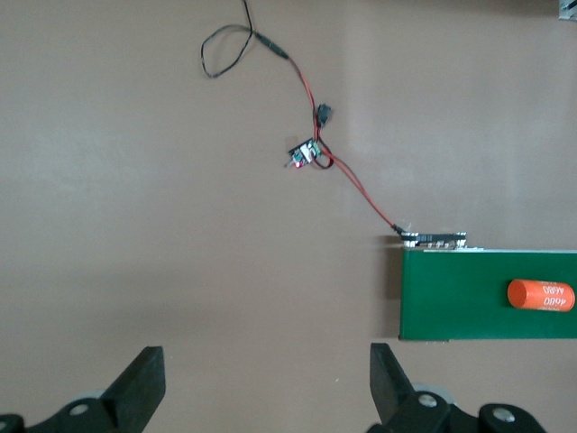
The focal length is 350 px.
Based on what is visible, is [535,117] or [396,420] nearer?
[396,420]

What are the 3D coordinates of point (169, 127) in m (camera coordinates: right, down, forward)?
(-0.215, -0.163, 0.610)

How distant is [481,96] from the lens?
63.2 centimetres

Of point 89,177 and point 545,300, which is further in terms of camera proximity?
point 89,177

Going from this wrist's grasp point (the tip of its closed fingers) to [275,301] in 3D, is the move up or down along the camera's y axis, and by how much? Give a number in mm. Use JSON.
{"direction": "down", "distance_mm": 85}

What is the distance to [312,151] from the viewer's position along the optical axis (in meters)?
0.611

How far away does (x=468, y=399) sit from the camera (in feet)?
2.155

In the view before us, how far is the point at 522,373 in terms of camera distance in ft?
2.164

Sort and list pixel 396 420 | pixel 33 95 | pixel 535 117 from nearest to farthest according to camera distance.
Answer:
1. pixel 396 420
2. pixel 33 95
3. pixel 535 117

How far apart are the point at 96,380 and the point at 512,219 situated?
2.677 feet

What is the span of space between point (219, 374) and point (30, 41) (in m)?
0.667

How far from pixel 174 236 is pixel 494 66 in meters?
0.656

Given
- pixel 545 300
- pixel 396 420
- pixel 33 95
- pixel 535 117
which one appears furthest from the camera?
pixel 535 117

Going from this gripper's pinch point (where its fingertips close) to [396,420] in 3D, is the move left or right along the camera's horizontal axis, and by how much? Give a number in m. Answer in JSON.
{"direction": "right", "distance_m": 0.039}

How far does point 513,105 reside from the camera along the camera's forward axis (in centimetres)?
63.5

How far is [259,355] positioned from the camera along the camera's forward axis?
635 mm

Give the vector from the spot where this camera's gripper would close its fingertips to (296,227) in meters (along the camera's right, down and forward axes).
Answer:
(0.019, -0.049, 0.464)

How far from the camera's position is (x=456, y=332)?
0.577m

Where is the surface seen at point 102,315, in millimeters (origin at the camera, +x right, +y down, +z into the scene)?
(-338, 169, 619)

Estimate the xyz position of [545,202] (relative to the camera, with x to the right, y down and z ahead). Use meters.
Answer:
(0.476, -0.034, 0.647)

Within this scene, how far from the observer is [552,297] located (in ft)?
1.814

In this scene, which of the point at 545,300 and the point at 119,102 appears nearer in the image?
the point at 545,300

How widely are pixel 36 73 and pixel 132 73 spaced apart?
16.3 cm

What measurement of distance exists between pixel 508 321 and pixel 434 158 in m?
0.306

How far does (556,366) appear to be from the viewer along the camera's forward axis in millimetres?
662

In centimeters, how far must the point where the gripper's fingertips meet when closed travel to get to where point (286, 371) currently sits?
52.0

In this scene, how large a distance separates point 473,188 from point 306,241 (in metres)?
0.324
